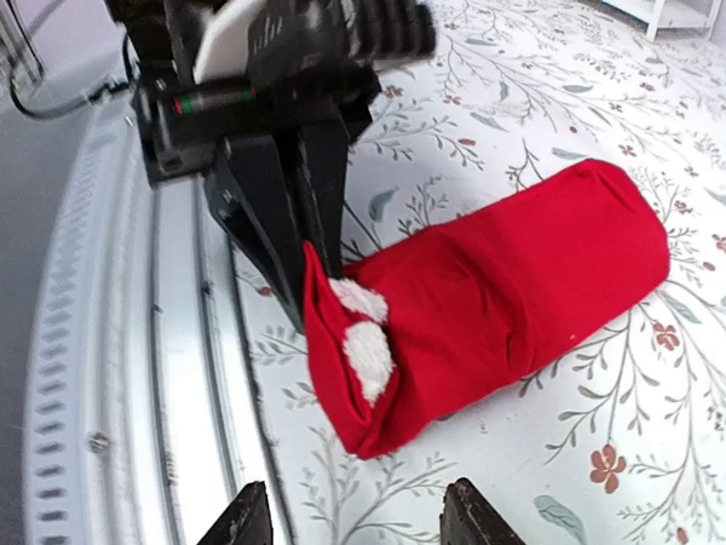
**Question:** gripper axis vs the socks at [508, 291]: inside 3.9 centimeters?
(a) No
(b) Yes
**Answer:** a

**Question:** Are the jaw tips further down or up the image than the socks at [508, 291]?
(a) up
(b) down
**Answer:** b

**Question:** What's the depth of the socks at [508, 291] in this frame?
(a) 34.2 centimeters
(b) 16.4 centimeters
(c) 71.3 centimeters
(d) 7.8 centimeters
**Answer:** b

